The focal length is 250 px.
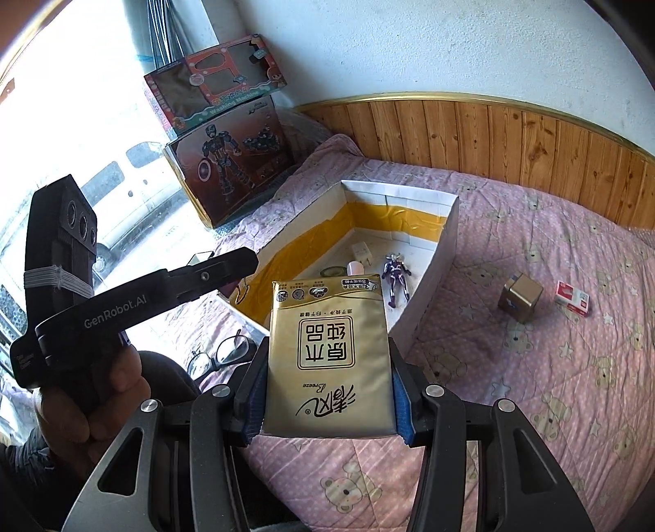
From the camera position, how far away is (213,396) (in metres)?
0.073

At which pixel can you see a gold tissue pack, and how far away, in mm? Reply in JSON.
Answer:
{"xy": [328, 352], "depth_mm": 97}

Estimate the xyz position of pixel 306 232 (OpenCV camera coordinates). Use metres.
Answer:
(-0.035, -0.076, 0.420)

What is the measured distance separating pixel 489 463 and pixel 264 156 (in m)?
0.991

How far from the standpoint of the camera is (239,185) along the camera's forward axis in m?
0.808

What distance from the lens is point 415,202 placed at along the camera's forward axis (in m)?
0.382

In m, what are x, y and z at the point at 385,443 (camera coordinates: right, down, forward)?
(0.067, 0.191, 0.239)

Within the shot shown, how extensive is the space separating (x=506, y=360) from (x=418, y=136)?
637mm

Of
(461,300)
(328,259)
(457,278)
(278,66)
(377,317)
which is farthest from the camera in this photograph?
(278,66)

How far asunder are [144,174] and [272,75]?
401.5 centimetres

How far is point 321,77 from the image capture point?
661 millimetres

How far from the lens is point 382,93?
58.7cm

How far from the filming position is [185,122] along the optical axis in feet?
1.913

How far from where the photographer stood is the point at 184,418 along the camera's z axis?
6.4cm

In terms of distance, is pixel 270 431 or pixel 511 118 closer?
pixel 270 431

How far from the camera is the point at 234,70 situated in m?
0.633

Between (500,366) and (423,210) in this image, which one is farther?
(423,210)

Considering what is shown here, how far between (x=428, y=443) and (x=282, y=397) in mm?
56
